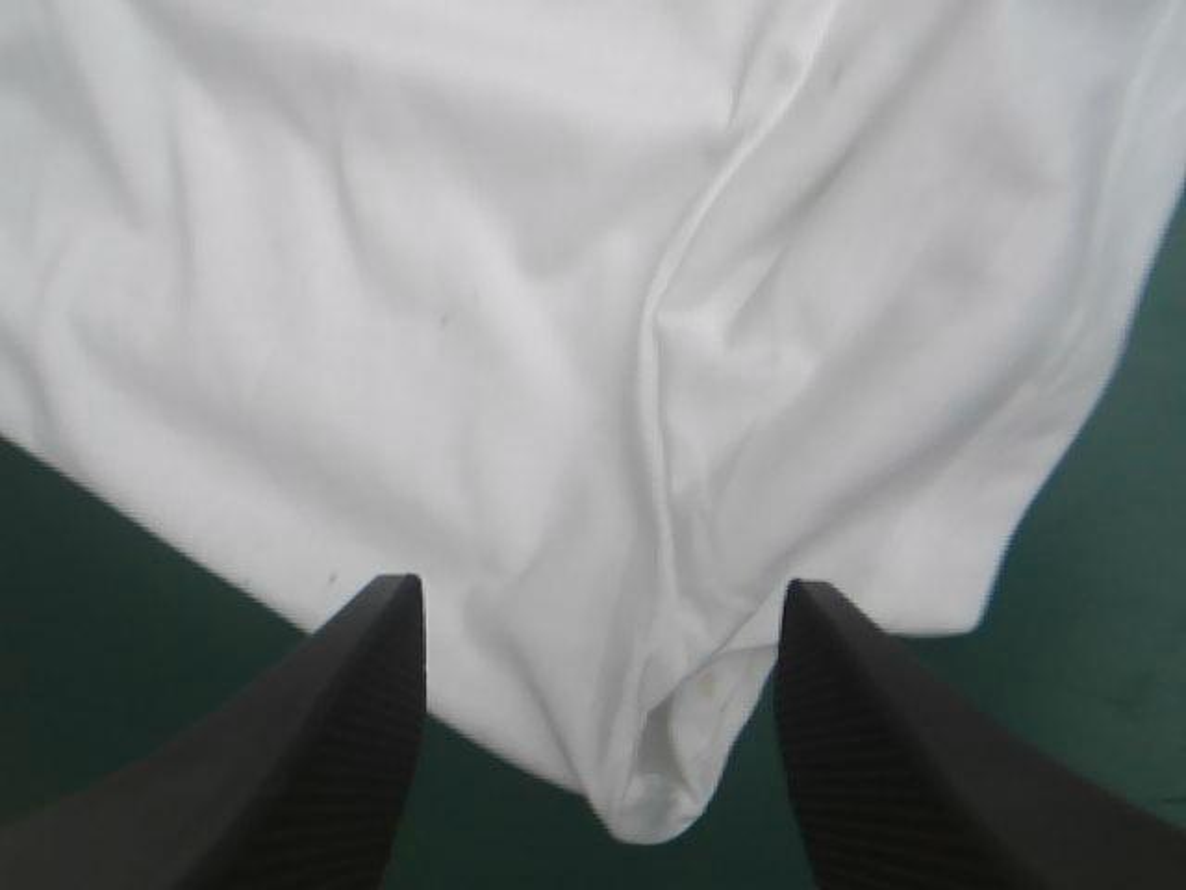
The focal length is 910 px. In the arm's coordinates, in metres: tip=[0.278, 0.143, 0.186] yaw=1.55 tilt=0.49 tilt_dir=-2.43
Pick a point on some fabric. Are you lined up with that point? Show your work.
Fabric: at (612, 316)
Going straight down, the gripper lands at: (739, 536)
Error right in the picture ≈ -0.033 m
Error up in the picture ≈ 0.052 m
Picture right, in the arm's axes = (cos(yaw), sin(yaw)) = (cos(1.55), sin(1.55)) = (0.021, 1.000)
Picture up, in the arm's axes = (-sin(yaw), cos(yaw)) = (-1.000, 0.021)
Move = error right × picture right + error up × picture up = -0.033 × (0.021, 1.000) + 0.052 × (-1.000, 0.021) = (-0.053, -0.032) m
Target = tip + move = (0.278, 0.143) + (-0.053, -0.032) = (0.225, 0.111) m
Length of the move = √((-0.053)² + (-0.032)²) = 0.062 m
Lined up (within 0.02 m)? 0.062 ≥ 0.02, so no
